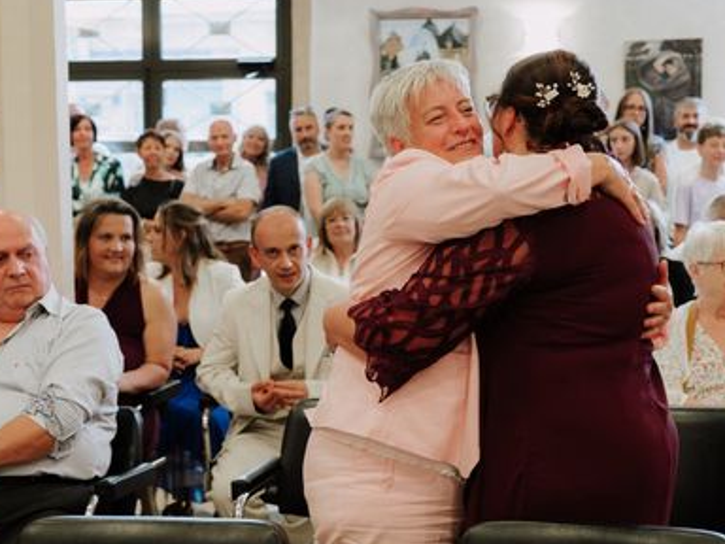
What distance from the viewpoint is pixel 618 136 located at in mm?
6659

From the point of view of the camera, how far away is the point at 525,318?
198 centimetres

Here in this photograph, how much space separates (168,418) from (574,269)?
303 cm

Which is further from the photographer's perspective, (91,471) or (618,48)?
(618,48)

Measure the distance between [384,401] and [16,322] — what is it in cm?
145

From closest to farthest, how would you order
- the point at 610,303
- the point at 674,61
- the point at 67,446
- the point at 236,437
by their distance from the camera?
1. the point at 610,303
2. the point at 67,446
3. the point at 236,437
4. the point at 674,61

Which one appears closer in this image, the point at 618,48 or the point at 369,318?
the point at 369,318

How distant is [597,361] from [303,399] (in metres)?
1.81

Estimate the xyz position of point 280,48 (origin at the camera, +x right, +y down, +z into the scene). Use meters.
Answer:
(-0.67, -1.84, 10.80)

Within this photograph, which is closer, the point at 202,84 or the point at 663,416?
the point at 663,416

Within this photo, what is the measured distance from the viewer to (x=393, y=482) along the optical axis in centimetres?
206

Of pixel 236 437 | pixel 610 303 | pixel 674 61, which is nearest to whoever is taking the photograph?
pixel 610 303

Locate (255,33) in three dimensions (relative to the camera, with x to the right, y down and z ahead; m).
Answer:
(-0.88, -1.99, 10.93)

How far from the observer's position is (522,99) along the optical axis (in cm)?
201

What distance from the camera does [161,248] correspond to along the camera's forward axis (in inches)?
199

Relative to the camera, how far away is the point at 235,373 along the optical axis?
4098 mm

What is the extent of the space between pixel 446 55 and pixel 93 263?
6508 mm

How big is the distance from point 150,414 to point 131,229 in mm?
587

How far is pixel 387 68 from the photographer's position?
1022 centimetres

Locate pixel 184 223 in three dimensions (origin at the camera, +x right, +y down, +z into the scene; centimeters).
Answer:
(-68, -18, 505)

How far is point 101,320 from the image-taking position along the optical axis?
10.7 feet

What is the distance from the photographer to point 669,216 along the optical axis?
22.1 ft

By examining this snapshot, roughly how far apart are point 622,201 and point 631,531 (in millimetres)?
518
